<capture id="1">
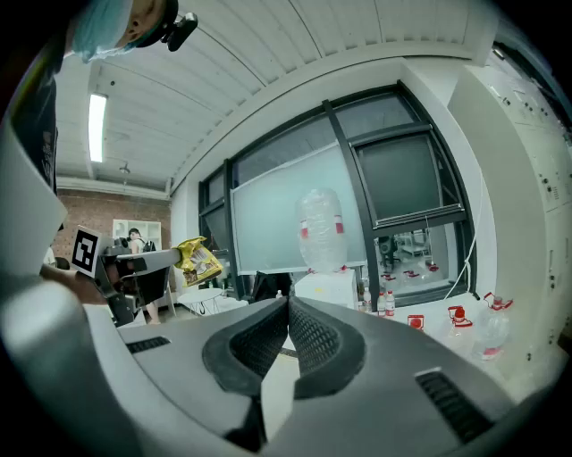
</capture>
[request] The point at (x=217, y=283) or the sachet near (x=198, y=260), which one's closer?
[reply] sachet near (x=198, y=260)
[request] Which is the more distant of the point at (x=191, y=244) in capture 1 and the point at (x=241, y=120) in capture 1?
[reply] point at (x=241, y=120) in capture 1
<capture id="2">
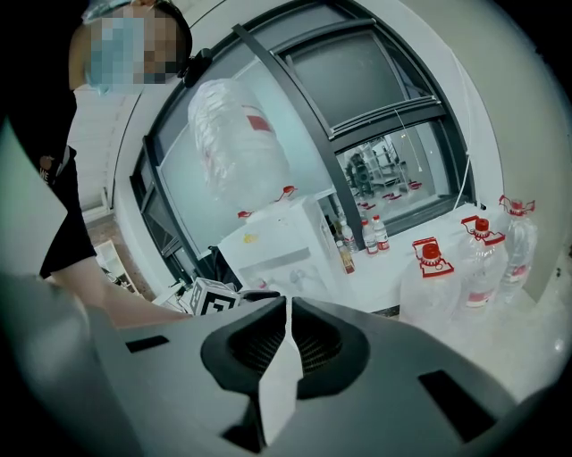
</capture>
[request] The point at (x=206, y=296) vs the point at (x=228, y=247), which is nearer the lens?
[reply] point at (x=206, y=296)
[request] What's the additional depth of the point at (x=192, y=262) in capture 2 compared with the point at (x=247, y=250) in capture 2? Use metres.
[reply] 1.07
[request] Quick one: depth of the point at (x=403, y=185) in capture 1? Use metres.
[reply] 1.00
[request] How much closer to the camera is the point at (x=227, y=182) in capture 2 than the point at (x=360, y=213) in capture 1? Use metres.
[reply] 0.77
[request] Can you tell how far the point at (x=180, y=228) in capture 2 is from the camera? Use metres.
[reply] 1.42
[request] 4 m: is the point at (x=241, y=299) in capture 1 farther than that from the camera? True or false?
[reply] False.
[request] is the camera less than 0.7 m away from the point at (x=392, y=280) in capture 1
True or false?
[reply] False.
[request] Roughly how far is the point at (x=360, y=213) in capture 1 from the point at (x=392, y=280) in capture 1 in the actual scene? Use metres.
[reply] 1.04
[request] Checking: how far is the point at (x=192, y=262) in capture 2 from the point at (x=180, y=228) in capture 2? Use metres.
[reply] 0.46
